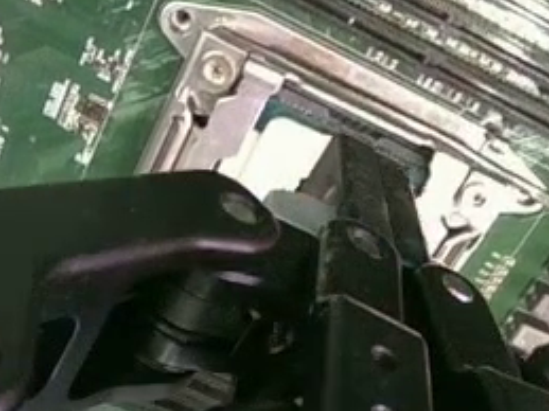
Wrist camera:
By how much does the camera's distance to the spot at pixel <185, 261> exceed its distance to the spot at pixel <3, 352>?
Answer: About 2.8 centimeters
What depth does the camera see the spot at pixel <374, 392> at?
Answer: About 8.5 centimeters
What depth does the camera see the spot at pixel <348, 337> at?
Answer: About 9.2 centimeters
